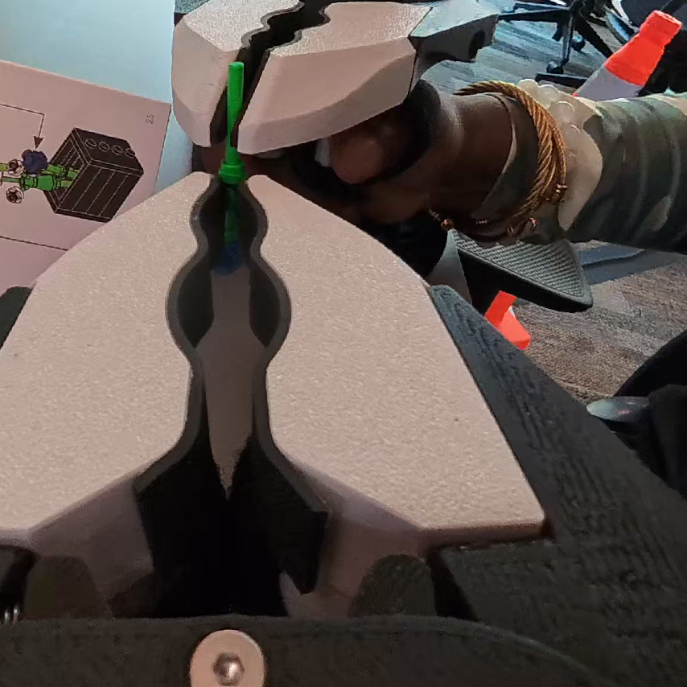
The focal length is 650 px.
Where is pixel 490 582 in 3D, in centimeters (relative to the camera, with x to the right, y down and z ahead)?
(1.2, 2.0, 6.7)

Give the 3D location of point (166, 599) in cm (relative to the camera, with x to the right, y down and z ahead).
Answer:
(-4.7, 6.1, 17.1)

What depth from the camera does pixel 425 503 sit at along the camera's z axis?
7.2 centimetres

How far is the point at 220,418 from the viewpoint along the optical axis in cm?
21.1

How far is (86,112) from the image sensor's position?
17.0 centimetres

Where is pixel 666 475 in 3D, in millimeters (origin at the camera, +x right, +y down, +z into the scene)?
(110, 41, 267)

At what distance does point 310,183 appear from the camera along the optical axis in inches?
8.24

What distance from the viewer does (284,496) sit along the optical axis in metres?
0.07

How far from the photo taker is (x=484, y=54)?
9.230 feet

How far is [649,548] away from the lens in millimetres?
72

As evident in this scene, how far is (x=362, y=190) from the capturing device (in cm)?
23.0

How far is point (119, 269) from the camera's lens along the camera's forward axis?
9.3 centimetres
